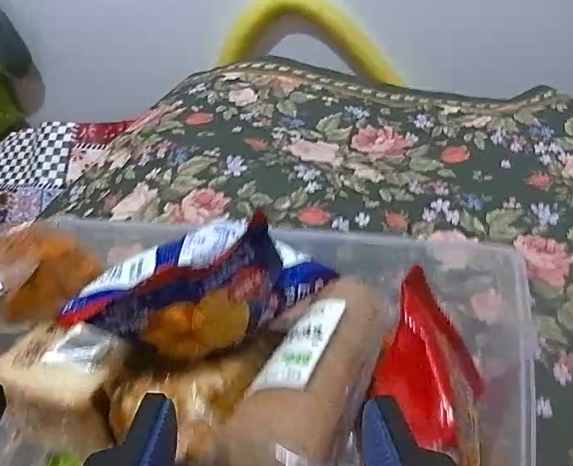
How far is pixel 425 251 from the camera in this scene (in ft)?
0.735

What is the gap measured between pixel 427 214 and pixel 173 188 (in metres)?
0.209

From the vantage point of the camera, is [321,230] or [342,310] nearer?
[342,310]

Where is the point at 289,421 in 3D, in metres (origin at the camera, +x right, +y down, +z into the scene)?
(0.001, 0.058, 0.149)

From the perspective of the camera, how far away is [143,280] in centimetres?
17.7

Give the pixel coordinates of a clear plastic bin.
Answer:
(518, 317)

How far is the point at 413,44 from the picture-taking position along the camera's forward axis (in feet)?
4.175

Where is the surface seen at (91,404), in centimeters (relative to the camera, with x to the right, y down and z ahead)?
(-7.6, 6.5, 17.9)

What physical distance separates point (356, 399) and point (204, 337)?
0.061 metres

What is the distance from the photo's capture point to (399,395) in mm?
166

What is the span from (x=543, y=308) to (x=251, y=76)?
0.440 metres

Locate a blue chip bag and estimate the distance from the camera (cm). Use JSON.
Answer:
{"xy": [189, 275], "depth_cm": 17.5}

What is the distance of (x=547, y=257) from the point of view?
1.082 feet

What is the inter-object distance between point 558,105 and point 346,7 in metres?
0.894

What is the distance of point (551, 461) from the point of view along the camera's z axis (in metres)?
0.202

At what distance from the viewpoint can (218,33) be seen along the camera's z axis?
53.43 inches

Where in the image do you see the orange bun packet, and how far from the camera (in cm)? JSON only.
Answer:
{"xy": [33, 266], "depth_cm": 20.6}

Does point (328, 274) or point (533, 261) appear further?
point (533, 261)

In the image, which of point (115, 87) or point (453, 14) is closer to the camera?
point (453, 14)

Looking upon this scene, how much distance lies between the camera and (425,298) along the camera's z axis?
0.620 ft
